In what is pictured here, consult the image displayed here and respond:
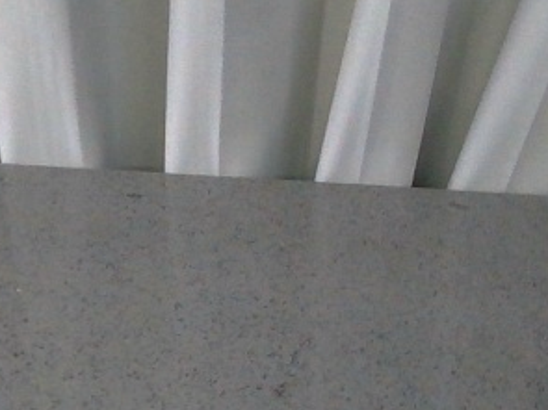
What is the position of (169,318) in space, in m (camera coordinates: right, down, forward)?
(-0.071, 0.077, 0.502)

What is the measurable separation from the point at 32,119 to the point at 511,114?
402 mm

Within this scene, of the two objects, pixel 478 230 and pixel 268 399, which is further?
pixel 478 230

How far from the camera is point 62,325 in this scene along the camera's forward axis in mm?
488

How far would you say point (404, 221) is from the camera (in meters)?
0.62

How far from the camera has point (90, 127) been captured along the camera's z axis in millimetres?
641

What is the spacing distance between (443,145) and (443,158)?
12 millimetres

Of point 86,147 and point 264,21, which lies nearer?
point 264,21

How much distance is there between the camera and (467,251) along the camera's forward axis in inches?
23.35

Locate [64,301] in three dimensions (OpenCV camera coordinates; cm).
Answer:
(-14.6, 6.7, 50.8)

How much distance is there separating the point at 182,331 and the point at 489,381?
0.20 metres

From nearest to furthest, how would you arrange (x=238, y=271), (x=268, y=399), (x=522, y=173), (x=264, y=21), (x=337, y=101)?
(x=268, y=399) < (x=238, y=271) < (x=264, y=21) < (x=337, y=101) < (x=522, y=173)

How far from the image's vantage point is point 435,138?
2.216 ft

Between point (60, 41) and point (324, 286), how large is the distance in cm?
28.3

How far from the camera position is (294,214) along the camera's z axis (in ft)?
2.04

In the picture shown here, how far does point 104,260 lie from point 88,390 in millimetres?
129

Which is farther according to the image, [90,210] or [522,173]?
[522,173]

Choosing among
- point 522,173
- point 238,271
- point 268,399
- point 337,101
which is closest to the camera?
point 268,399

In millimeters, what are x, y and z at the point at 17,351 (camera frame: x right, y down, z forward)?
(-164, 94, 465)

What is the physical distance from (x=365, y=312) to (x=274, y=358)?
8.1cm

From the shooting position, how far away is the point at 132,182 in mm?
646

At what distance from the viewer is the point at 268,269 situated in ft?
1.82

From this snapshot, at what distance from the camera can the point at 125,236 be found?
576 mm
